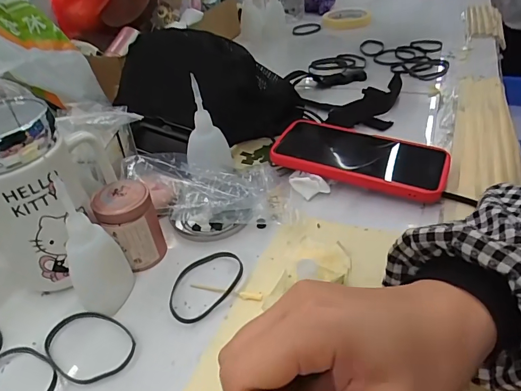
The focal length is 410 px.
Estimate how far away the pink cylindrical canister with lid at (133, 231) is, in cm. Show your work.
Endpoints: (111, 182), (153, 266)
True size ≈ 7.7 cm
Size in the image = √((153 − 111)² + (266 − 182)²) = 94 px
Distance = focal length × true size ÷ size in the image = 410 × 7.7 ÷ 94 = 33.6 cm
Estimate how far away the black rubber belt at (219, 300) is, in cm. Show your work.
Endpoints: (172, 315), (236, 255)
True size ≈ 6.9 cm
Size in the image = √((236 − 172)² + (315 − 255)²) = 88 px
Distance = focal length × true size ÷ size in the image = 410 × 6.9 ÷ 88 = 32.1 cm
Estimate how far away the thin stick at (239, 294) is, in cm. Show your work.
Endpoints: (190, 286), (262, 297)
True size ≈ 5.6 cm
Size in the image = √((262 − 190)² + (297 − 286)²) = 73 px
Distance = focal length × true size ÷ size in the image = 410 × 5.6 ÷ 73 = 31.5 cm
